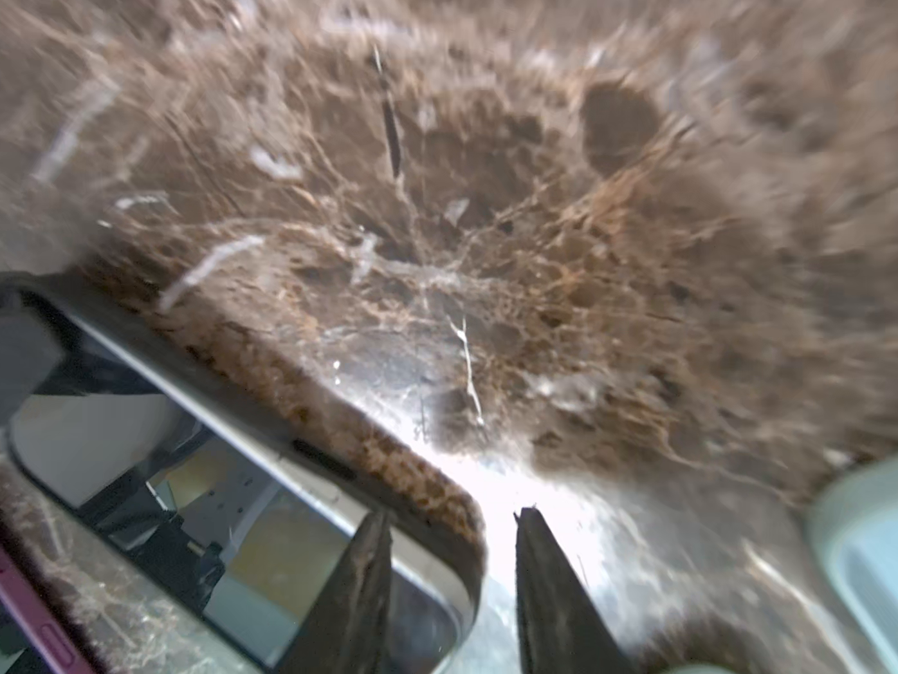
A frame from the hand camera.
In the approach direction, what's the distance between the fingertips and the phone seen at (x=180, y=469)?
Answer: 1.4 inches
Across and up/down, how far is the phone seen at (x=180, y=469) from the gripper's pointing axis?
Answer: left by 3.3 inches, then down by 0.8 inches
